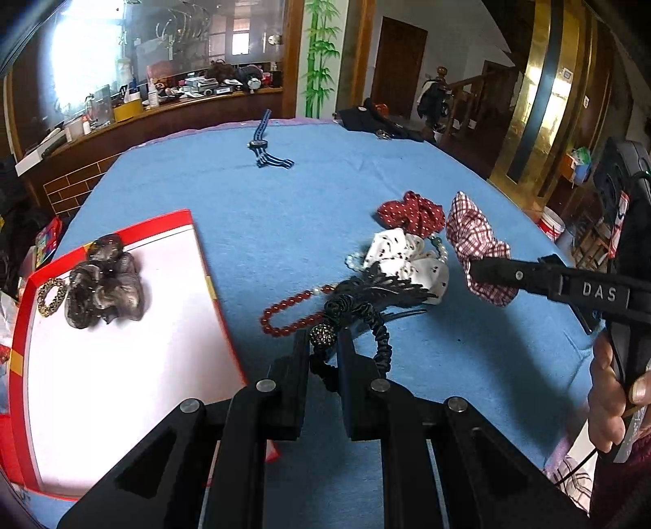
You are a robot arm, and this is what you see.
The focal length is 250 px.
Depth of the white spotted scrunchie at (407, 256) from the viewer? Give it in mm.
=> 228
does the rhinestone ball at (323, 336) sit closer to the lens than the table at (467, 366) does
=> yes
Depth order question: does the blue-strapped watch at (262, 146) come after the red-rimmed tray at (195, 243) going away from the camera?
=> yes
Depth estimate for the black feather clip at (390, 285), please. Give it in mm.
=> 198
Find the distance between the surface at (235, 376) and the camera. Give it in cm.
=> 16.4
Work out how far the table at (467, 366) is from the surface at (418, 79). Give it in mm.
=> 5315
